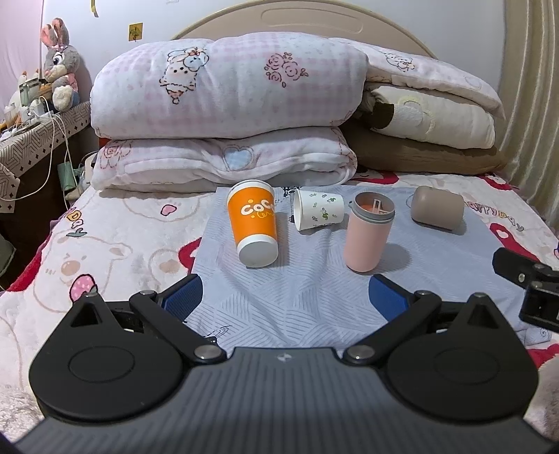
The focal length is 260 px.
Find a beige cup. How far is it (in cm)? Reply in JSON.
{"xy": [371, 216], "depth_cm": 32.4}
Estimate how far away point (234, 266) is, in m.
0.396
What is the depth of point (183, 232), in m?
0.482
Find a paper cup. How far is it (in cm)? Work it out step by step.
Pixel: (313, 209)
Edges: (293, 210), (343, 210)
Size in pixels = 343 − 293 = 50 px
Physical size ≈ 9.3 cm
Distance from the camera = focal length × physical size ÷ size in pixels = 260 × 9.3 ÷ 50 = 48.4 cm
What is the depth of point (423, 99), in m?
0.614
